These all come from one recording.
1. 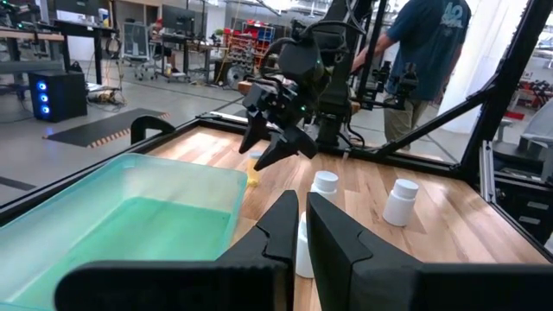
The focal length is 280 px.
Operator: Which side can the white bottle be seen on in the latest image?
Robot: right
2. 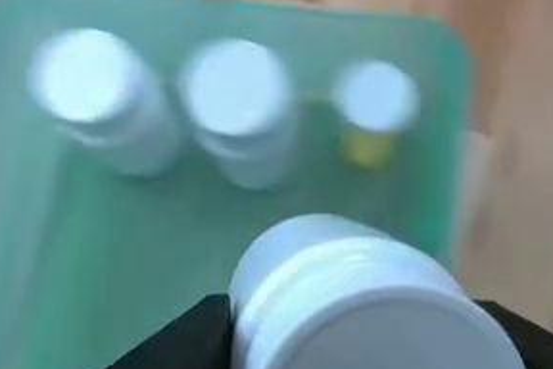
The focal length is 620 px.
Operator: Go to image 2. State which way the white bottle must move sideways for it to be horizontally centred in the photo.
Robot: right
